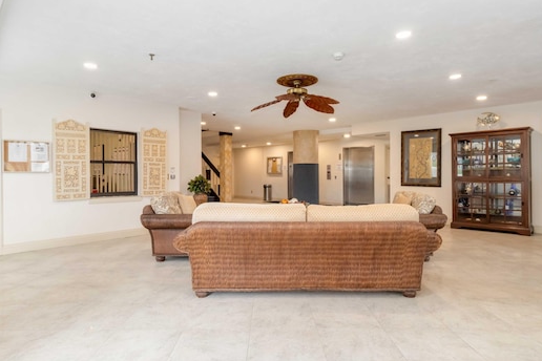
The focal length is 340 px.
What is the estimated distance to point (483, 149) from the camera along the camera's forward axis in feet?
22.2

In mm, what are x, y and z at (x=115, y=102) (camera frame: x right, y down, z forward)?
(-2718, -1360, 5913)

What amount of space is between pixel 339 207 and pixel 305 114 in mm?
4867

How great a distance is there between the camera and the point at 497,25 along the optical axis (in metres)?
3.24

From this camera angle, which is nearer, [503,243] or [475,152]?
[503,243]

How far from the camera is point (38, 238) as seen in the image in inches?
202

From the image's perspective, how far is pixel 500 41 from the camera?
3604 mm

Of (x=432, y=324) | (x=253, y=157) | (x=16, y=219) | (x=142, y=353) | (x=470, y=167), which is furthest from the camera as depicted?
(x=253, y=157)

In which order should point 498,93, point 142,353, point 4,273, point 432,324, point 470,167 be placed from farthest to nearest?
1. point 470,167
2. point 498,93
3. point 4,273
4. point 432,324
5. point 142,353

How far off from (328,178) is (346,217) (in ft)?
31.7

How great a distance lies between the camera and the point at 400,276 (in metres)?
2.98

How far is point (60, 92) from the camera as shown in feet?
17.5

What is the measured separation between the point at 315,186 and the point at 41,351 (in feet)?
28.7

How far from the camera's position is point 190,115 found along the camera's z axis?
7274 millimetres

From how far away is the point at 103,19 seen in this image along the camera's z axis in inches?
119

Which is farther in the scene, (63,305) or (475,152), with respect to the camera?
(475,152)

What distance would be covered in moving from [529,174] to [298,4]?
603 cm

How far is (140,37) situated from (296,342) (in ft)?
10.3

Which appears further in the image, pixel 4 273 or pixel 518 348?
pixel 4 273

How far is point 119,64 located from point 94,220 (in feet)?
9.22

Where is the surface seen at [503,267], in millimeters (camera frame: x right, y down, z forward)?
(2807, 1048, 4111)

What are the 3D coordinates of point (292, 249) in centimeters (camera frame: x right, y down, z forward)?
(18, 59, 292)

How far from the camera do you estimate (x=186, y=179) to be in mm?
7230
